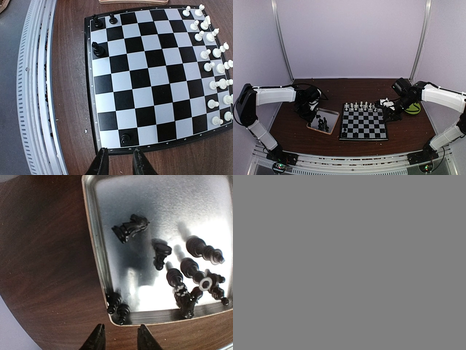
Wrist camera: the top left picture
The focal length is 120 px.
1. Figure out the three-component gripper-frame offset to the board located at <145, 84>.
43 mm to the right, 11 mm up and 122 mm forward.
